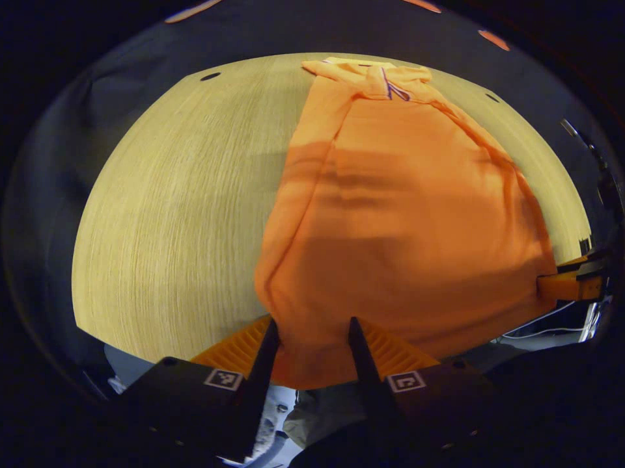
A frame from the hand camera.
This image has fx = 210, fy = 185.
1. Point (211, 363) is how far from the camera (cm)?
I'd estimate 7.7 cm.
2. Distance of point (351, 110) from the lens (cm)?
Looks like 23.0 cm.
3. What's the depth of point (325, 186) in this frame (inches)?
Roughly 7.3 in from the viewpoint.
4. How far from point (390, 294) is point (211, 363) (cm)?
About 13.6 cm, straight-line.
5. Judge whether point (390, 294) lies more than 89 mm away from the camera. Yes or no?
yes
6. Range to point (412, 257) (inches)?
About 6.3 in.
